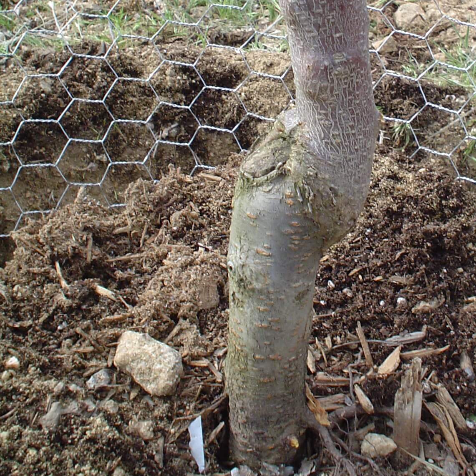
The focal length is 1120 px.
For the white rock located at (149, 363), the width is 3.0 cm.
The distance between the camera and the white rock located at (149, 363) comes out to 67.8 cm.
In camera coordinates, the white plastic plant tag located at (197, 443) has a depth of 65.9 cm.
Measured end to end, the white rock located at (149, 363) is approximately 4.5 cm.
